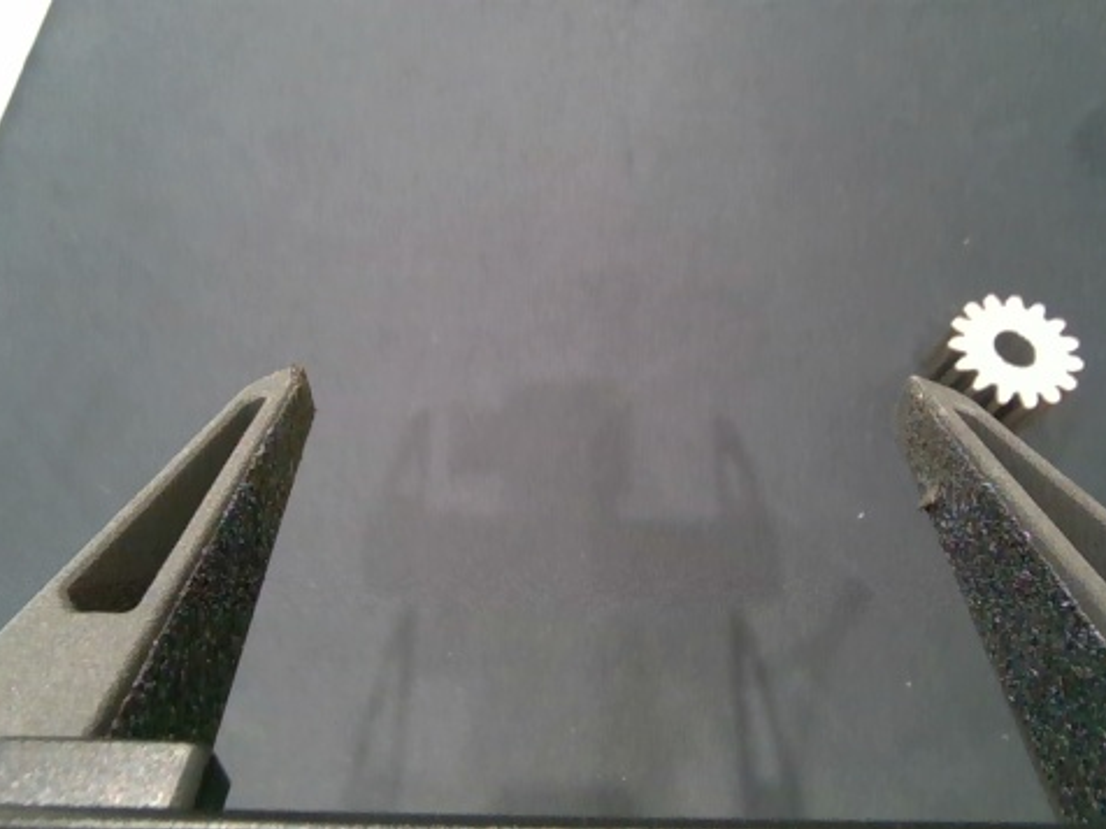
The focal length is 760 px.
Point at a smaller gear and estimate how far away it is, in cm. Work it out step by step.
Location: (1009, 361)
Opposite edges: (954, 321), (1064, 389)
Size in the image = sqrt((1064 - 954)^2 + (389 - 321)^2) = 129 px
Physical size ≈ 4.0 cm
Distance = focal length * physical size / size in the image = 760 * 4.0 / 129 = 23.6 cm
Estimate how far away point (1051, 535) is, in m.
0.09
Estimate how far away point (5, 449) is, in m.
0.26
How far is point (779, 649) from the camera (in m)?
0.23
